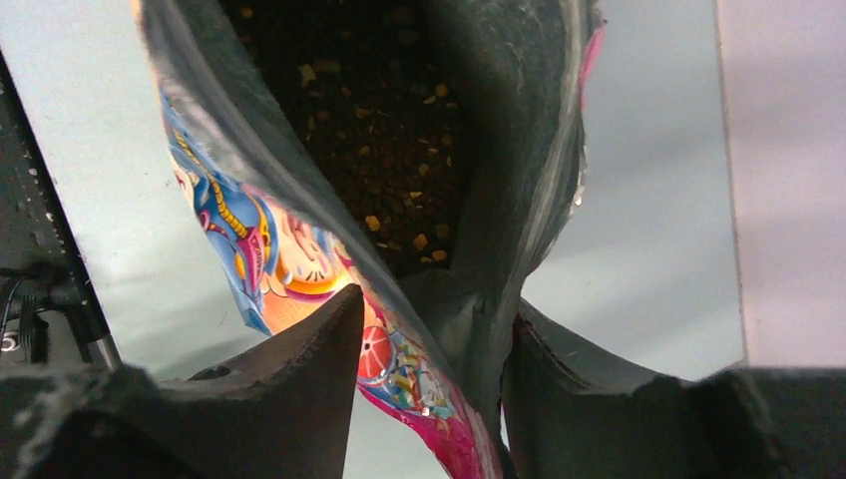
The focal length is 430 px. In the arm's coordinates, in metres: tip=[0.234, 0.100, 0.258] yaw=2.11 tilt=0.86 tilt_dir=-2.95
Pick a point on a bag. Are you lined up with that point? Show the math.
Bag: at (294, 248)
Going straight down, the gripper lands at: (326, 237)
Gap right in the image ≈ -0.039 m
Gap up in the image ≈ 0.011 m (as if seen from straight overhead; perspective puts the point's pixel below the landing spot)
Image right, in the arm's axes = (cos(yaw), sin(yaw)) = (cos(2.11), sin(2.11)) = (-0.513, 0.858)
Image up, in the arm's axes = (-sin(yaw), cos(yaw)) = (-0.858, -0.513)
Move = gap right * image right + gap up * image up = -0.039 * (-0.513, 0.858) + 0.011 * (-0.858, -0.513) = (0.011, -0.039) m
Target = tip + move = (0.234, 0.100) + (0.011, -0.039) = (0.245, 0.061) m
Length of the move = sqrt(0.011^2 + (-0.039)^2) = 0.041 m
Lined up (within 0.02 m)? 0.041 >= 0.02, so no
